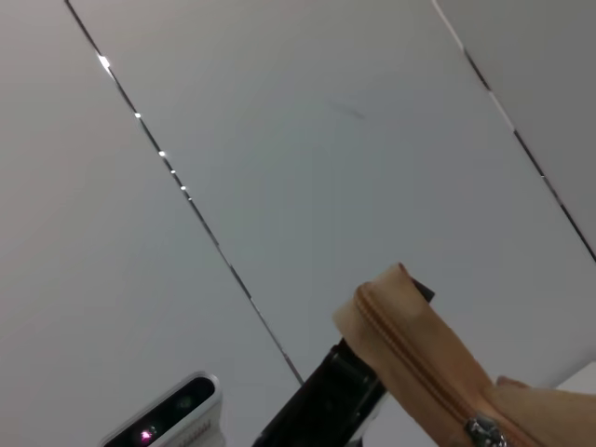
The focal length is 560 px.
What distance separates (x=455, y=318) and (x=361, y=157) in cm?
23.2

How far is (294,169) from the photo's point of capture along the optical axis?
0.70 meters

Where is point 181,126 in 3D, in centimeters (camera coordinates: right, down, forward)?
(-15.1, -12.1, 69.2)

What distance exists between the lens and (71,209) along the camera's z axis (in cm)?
67.4

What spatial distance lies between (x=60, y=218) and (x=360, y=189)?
36.2cm

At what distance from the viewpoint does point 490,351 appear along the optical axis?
70.8cm

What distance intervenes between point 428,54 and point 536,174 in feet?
0.68

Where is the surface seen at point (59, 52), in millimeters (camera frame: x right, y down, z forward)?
(-294, -207, 682)

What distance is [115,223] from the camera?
678 mm

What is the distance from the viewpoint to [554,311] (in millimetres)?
717

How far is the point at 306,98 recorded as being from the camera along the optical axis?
27.88 inches

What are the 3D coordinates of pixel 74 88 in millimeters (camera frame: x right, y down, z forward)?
(-275, -163, 682)

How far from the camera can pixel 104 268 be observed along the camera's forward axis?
2.211ft

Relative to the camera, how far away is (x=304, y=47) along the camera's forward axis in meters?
0.71

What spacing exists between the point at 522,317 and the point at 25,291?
1.978ft

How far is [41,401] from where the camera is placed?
659mm

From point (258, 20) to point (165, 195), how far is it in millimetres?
247

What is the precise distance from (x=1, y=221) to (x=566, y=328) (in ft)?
2.30
